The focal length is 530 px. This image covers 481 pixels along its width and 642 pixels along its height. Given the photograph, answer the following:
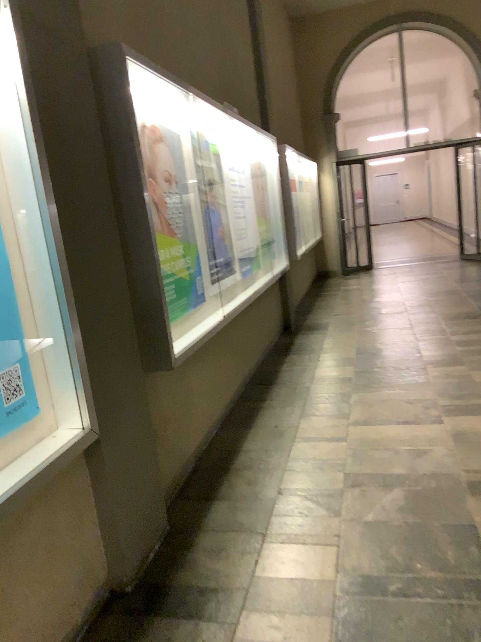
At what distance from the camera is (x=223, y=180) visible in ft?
13.1

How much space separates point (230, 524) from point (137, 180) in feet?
5.43

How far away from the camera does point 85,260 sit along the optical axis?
2.07 meters

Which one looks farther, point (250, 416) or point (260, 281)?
point (260, 281)

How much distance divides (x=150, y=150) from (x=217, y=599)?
86.5 inches

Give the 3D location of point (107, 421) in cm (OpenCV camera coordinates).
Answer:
(-52, 43, 212)

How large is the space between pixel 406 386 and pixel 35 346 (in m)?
3.05

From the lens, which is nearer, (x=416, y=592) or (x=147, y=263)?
(x=416, y=592)

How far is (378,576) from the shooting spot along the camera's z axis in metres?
2.05

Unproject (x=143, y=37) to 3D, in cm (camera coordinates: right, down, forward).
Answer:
(-57, -162, 312)

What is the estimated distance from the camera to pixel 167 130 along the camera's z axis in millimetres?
3029

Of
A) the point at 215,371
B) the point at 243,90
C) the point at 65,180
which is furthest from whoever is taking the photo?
the point at 243,90

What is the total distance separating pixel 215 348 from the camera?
362cm

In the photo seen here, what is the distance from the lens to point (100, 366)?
2070mm

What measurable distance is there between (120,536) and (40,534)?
0.51 metres

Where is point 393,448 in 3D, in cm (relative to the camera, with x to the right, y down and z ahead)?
(89, 78, 306)

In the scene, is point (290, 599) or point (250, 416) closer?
point (290, 599)

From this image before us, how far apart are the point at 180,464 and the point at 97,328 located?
1220 millimetres

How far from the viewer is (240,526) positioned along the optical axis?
8.18ft

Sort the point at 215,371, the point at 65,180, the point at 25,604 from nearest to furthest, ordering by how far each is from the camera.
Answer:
the point at 25,604 < the point at 65,180 < the point at 215,371

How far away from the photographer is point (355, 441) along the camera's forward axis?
321 cm

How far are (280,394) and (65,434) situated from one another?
2.59 meters

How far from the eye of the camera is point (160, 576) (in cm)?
222
